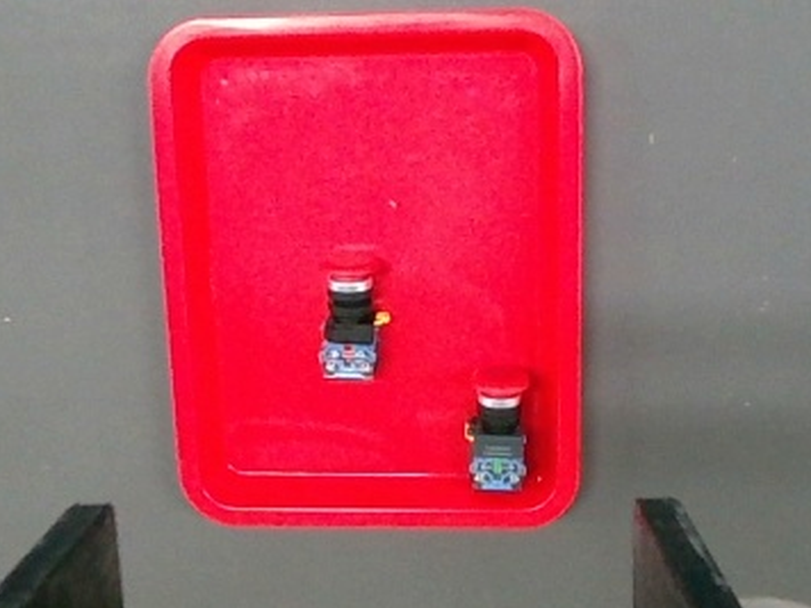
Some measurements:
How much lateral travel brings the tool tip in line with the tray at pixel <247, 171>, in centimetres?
11.3 centimetres left
